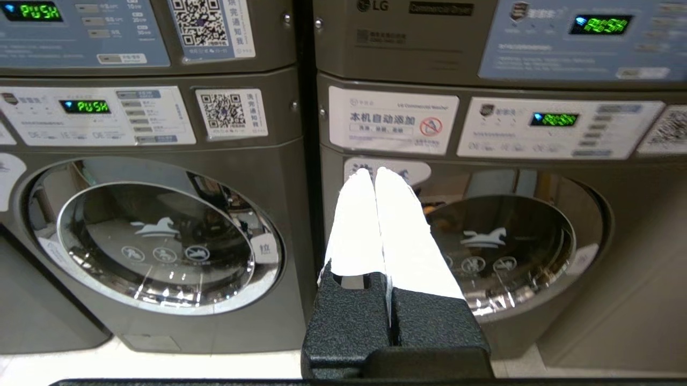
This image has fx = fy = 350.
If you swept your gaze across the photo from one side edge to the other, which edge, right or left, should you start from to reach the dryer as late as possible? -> right
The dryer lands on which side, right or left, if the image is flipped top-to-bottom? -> left
